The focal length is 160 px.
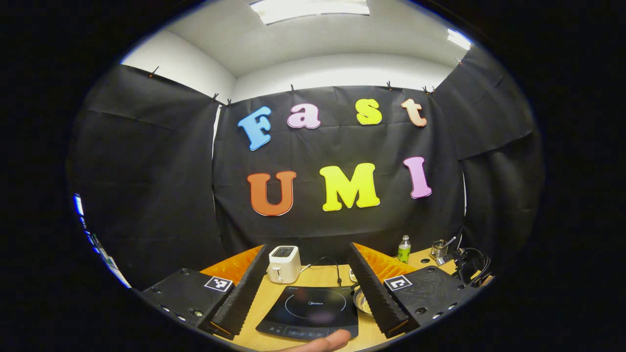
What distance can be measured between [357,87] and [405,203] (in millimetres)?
1014

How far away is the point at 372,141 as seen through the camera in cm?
93.1

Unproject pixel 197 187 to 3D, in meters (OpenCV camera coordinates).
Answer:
(-0.701, 0.062, 0.779)

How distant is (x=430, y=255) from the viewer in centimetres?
54.6

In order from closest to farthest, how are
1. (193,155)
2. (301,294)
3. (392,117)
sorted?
(301,294)
(193,155)
(392,117)

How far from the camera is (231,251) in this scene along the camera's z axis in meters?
0.83

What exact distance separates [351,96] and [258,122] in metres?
0.72

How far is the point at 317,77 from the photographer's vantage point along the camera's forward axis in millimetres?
1514

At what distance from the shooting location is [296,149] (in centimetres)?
96.1

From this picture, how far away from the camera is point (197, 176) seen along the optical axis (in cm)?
79.7

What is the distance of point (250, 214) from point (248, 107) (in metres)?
0.93

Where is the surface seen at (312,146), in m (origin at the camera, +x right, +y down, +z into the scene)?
(0.009, -0.228, 0.957)

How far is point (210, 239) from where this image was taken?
2.450 feet

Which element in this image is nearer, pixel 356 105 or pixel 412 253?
pixel 412 253

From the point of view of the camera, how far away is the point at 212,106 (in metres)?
0.97

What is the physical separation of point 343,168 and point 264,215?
1.899ft

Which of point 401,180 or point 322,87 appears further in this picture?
point 322,87

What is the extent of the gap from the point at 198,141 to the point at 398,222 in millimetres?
1405

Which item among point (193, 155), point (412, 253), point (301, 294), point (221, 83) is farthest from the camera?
point (221, 83)

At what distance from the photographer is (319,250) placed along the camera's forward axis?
83.3 centimetres

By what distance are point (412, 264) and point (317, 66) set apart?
2402 millimetres

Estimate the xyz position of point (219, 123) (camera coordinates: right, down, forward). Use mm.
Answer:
(-734, -500, 1018)

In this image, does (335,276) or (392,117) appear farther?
(392,117)
